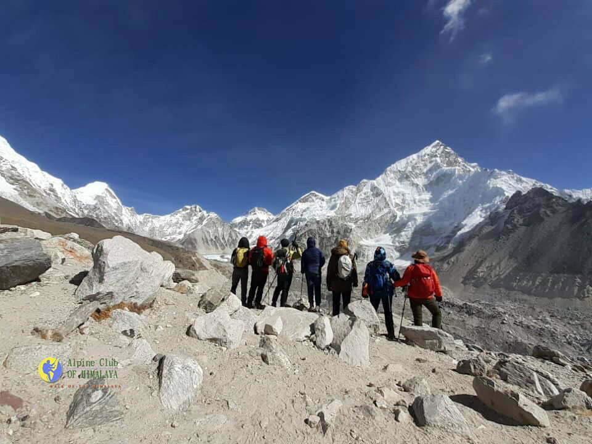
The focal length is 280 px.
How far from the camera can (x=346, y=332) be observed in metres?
5.86

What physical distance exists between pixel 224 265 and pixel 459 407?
68424mm

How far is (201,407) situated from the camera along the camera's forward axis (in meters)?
3.83

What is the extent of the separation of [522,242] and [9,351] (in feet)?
308

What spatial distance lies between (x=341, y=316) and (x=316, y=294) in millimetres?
2462

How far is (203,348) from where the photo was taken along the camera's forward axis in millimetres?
5168

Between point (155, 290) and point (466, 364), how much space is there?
668 centimetres

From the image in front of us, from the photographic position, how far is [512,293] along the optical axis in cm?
5634

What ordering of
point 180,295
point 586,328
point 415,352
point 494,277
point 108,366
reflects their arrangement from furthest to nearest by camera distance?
1. point 494,277
2. point 586,328
3. point 180,295
4. point 415,352
5. point 108,366

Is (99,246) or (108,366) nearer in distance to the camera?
(108,366)

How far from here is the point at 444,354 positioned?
21.7 feet

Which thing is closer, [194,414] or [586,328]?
[194,414]

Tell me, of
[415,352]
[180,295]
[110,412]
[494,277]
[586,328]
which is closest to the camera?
[110,412]

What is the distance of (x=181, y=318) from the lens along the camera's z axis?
20.5 ft

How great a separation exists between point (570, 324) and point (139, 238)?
77643 millimetres

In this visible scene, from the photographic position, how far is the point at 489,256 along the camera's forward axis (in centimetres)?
7644

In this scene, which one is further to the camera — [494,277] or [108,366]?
[494,277]

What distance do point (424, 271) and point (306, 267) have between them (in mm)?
3381

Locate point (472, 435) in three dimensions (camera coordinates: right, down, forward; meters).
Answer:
(2.20, 2.65, 3.53)

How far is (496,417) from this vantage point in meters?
3.90

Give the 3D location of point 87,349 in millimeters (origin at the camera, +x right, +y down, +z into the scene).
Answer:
(-3199, 1967, 4359)

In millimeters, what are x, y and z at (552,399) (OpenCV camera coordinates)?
(3916, 2703, 4324)

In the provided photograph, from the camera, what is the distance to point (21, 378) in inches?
137
